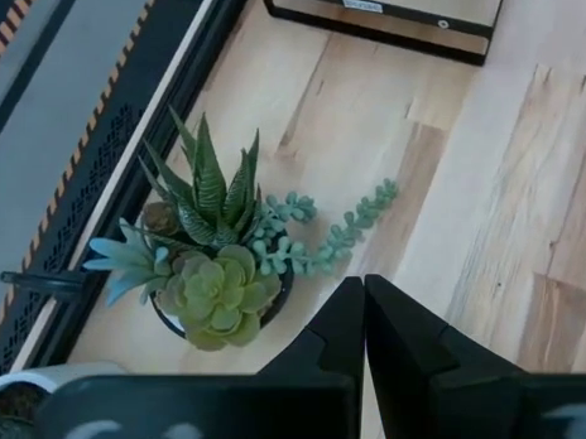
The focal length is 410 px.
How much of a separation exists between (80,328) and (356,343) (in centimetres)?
35.2

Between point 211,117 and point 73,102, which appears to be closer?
point 211,117

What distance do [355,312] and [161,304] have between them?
0.703ft

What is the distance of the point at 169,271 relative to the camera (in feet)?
0.870

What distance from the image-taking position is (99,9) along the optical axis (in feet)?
5.673

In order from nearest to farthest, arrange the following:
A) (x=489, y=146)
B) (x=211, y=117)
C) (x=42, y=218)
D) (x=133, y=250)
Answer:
1. (x=133, y=250)
2. (x=489, y=146)
3. (x=211, y=117)
4. (x=42, y=218)

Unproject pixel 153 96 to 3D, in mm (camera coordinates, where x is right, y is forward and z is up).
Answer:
(-127, 384, 112)

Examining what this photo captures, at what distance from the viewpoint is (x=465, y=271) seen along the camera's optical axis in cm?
29.1

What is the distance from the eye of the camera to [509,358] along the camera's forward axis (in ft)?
0.886

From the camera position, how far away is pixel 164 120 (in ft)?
1.212

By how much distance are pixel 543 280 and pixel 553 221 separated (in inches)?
1.76

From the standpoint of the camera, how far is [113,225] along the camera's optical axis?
36.6 cm

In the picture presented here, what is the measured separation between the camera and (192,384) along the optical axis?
0.036m

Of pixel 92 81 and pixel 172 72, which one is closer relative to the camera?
pixel 172 72

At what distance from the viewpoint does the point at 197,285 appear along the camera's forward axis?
255 millimetres

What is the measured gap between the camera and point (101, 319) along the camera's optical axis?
356 millimetres

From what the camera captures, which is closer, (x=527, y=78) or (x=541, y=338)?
(x=541, y=338)

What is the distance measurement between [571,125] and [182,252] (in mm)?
299

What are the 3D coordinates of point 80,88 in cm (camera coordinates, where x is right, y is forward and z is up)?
(-82.4, 165.0, 50.9)

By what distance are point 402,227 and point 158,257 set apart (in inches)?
6.93

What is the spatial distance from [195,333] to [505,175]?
24.8 cm

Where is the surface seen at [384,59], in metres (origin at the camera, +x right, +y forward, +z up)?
(0.080, 0.350, 0.139)

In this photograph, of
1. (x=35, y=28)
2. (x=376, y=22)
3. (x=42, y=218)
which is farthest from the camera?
(x=35, y=28)
